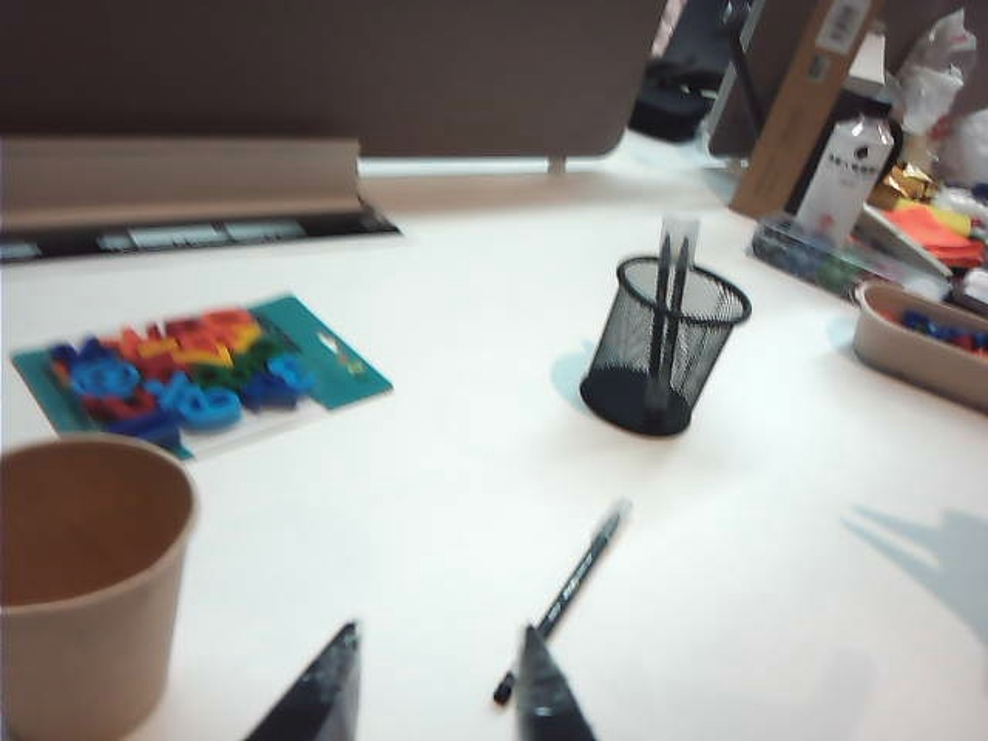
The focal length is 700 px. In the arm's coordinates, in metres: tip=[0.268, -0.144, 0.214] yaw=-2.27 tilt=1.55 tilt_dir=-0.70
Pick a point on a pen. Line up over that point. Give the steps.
Pen: pixel (570, 582)
Spot straight below the gripper: below the picture
Gap right in the picture ≈ 0.066 m
Gap up in the picture ≈ 0.192 m
Picture right, in the arm's axes = (cos(yaw), sin(yaw)) = (cos(-2.27), sin(-2.27)) = (-0.644, -0.765)
Picture up, in the arm's axes = (-sin(yaw), cos(yaw)) = (0.765, -0.644)
Move = gap right · picture right + gap up · picture up = 0.066 · (-0.644, -0.765) + 0.192 · (0.765, -0.644) = (0.104, -0.174) m
New position = tip + move = (0.268, -0.144) + (0.104, -0.174) = (0.372, -0.318) m
Length of the move = √(0.104² + (-0.174)²) = 0.203 m
Lined up before the move (within 0.02 m)? 0.203 ≥ 0.02, so no
